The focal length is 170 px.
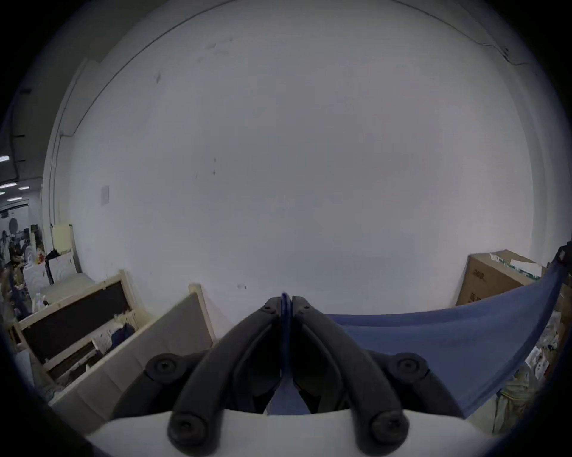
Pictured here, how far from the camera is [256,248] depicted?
2.397 feet

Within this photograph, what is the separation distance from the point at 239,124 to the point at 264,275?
0.699 metres

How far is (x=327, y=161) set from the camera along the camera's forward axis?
0.621 meters

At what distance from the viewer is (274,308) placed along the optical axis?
0.093 metres

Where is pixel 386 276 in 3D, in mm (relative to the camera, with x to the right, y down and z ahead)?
(452, 214, 660)

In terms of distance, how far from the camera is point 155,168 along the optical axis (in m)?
0.757

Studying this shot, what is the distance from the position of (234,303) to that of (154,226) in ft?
2.163

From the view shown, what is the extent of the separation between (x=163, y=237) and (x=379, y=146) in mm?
1187

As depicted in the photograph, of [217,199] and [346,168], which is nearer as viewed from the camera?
[346,168]

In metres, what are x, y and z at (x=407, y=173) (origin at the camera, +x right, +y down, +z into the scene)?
(0.509, -0.235, 0.571)

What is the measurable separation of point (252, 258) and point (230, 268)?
130 mm

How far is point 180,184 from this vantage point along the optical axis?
0.743 metres

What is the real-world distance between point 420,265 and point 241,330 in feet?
2.841

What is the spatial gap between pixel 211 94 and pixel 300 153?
59.1 cm

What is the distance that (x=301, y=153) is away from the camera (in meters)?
0.632

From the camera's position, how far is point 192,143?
69.7 centimetres

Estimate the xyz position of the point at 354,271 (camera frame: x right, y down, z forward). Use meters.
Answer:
(0.292, 0.182, 0.679)

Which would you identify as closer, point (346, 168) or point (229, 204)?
point (346, 168)

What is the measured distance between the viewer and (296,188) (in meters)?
0.660

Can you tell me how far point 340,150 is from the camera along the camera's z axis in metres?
0.605
